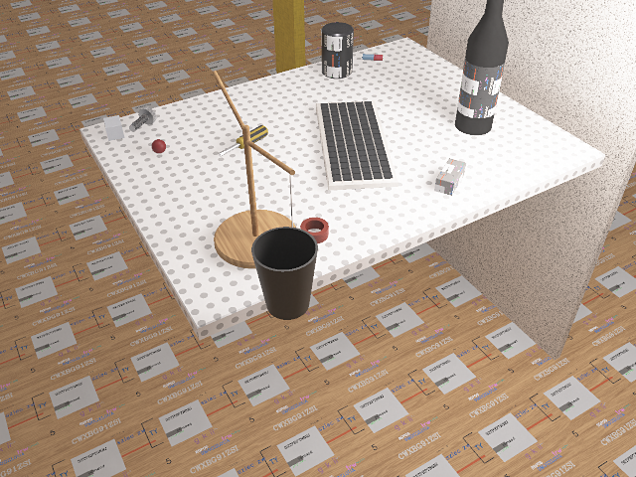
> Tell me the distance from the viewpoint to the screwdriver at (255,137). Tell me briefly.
The depth is 128 centimetres.
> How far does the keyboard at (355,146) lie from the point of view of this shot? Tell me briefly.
Around 126 centimetres.
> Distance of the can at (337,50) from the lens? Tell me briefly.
Estimated at 145 centimetres.
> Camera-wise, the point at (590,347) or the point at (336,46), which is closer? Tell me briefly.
The closer one is the point at (336,46).
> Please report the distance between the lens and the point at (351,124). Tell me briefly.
About 132 centimetres.
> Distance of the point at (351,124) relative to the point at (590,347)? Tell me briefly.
About 98 centimetres, straight-line.
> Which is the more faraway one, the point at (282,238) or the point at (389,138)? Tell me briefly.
The more distant is the point at (389,138).
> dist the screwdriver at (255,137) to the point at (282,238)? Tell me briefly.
Estimated: 46 centimetres.
